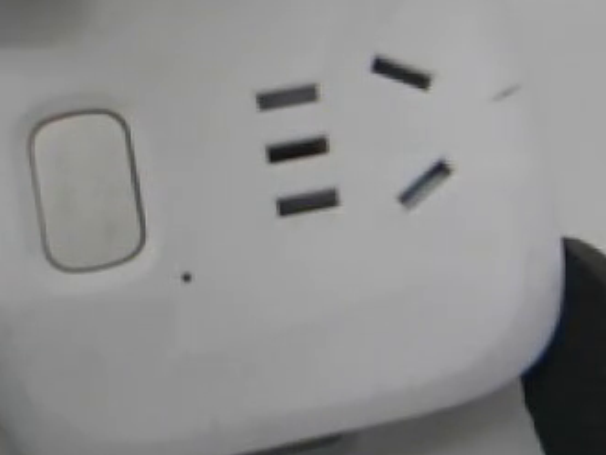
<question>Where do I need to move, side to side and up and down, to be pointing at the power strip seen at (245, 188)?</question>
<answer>You'd go 0 centimetres to the left and 3 centimetres up.</answer>
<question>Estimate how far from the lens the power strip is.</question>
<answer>I'd say 10 centimetres.</answer>
